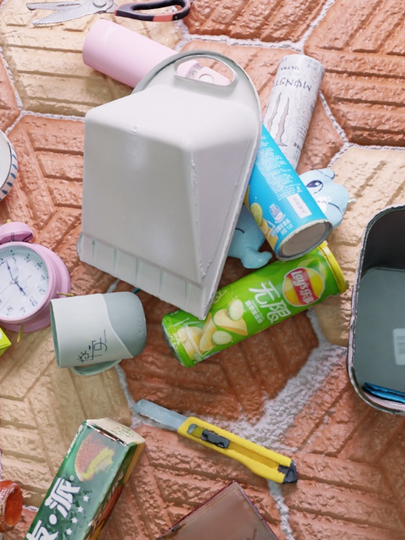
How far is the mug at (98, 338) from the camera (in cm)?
83.7
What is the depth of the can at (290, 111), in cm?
85.8
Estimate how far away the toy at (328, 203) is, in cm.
83.1
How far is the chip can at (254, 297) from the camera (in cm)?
82.0
